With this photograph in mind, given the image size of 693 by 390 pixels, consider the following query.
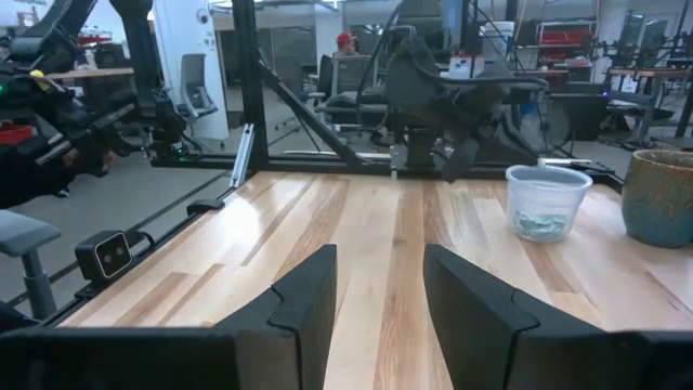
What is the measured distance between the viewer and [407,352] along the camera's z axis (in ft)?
1.024

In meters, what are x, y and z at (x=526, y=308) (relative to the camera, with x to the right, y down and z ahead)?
(0.034, 0.021, 0.066)

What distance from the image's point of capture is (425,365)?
0.298 m

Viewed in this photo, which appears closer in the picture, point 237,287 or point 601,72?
point 237,287

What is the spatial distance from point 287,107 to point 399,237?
0.509 m

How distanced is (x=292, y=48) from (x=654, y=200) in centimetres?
383.8

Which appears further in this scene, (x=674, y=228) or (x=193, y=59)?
(x=193, y=59)

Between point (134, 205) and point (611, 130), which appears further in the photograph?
point (611, 130)

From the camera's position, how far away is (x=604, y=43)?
343.8cm

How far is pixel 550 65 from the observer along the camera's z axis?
3613 millimetres

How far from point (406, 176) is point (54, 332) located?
2.424 ft

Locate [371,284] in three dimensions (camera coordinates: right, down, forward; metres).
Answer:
(0.029, 0.101, 0.405)

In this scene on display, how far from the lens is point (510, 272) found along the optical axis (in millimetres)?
425

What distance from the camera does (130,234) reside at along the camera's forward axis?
0.455 m

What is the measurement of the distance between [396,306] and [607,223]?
39.9 centimetres

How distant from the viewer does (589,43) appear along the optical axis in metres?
3.531

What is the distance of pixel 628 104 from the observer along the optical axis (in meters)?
3.461
